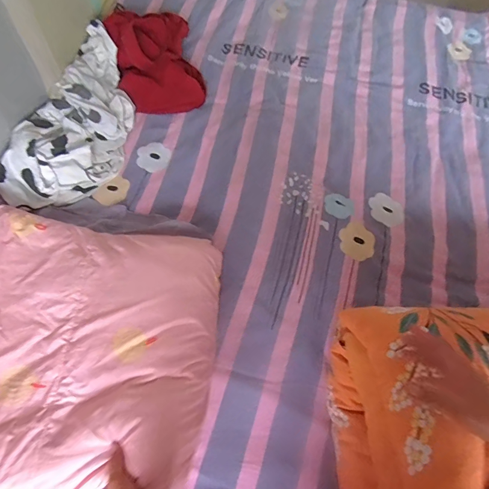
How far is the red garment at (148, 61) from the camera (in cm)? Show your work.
Endpoints: (122, 8), (149, 114)
Actual size ≈ 28.2 cm
Size in the image = √((149 - 122)² + (114 - 8)²) = 109 px
Focal length ≈ 350 px
Distance = focal length × actual size / size in the image = 350 × 28.2 / 109 = 90.6 cm
